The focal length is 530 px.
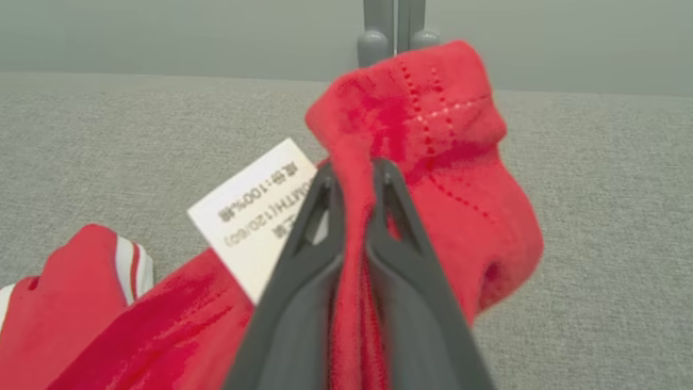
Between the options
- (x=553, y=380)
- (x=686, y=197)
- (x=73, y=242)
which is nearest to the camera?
(x=553, y=380)

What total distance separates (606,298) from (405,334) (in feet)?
0.700

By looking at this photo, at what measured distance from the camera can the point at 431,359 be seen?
6.6 centimetres

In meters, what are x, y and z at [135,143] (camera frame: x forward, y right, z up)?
(0.336, -0.136, 0.033)

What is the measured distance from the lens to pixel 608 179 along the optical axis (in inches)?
11.81

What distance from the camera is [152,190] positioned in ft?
1.000

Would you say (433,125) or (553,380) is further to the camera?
(553,380)

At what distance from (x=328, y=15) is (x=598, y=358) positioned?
1.652 feet

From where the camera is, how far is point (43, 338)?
227 millimetres

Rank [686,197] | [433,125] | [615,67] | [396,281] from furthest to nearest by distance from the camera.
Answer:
[615,67] → [686,197] → [433,125] → [396,281]

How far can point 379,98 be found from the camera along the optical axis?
4.39 inches

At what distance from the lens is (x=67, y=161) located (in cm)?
32.6

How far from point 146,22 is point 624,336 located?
2.116 feet

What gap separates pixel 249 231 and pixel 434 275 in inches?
1.68

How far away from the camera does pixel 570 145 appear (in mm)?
321

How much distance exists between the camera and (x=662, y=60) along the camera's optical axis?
60.8 centimetres

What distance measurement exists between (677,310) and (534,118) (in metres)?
0.143

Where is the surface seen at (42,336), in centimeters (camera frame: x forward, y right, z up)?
(22.7, -12.9, -6.0)

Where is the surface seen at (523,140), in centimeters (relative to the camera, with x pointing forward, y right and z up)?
(32.7, 11.1, 3.4)

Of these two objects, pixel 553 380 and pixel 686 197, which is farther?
pixel 686 197

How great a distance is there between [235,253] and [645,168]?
28.3cm

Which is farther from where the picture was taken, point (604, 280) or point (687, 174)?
point (687, 174)

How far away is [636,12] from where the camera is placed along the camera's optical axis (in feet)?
1.866
